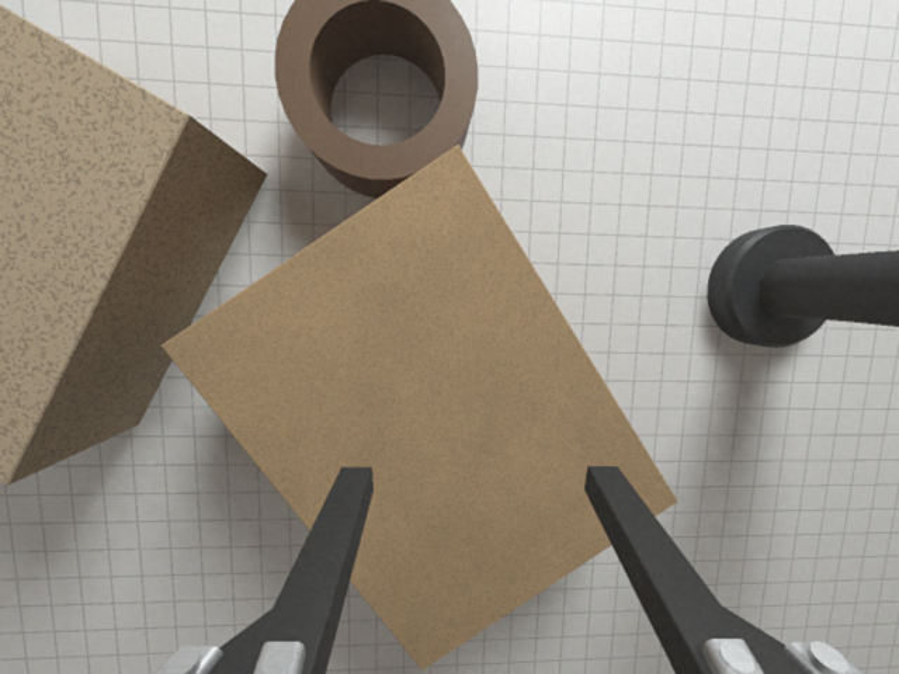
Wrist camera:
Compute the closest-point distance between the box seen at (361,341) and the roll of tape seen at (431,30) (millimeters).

10

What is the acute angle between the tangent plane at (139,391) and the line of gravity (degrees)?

0

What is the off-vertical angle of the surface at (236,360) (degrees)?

90

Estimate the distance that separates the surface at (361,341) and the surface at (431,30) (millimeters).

179

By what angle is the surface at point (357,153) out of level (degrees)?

0

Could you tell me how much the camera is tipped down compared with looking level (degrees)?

82

